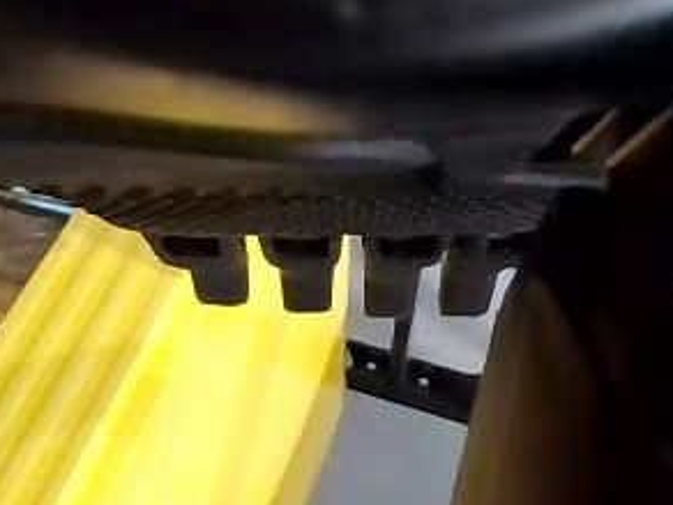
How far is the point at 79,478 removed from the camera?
181 millimetres

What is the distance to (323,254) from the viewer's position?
0.117 metres

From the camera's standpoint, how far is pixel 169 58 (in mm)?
51

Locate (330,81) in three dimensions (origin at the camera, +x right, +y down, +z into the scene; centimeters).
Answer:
(0.0, -1.2, 5.1)

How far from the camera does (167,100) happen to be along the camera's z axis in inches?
2.08

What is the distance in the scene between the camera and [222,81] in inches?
2.02

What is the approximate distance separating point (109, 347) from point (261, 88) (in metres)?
0.163

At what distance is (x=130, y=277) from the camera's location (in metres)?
0.209

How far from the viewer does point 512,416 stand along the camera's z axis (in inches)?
2.24

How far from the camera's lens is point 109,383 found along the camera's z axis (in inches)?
7.57

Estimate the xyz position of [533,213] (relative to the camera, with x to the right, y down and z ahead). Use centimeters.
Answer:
(2.1, -0.4, 7.4)

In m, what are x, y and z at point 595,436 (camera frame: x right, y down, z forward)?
(0.018, 0.013, 0.046)

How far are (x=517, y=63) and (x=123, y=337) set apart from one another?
0.172 metres

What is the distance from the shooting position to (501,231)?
0.086 m
